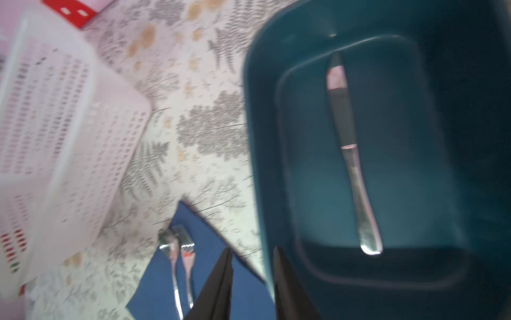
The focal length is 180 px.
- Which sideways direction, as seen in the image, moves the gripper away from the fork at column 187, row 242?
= right
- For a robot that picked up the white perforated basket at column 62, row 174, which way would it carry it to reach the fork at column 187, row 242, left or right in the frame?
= right
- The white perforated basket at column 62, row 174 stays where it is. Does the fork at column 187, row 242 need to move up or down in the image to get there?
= up
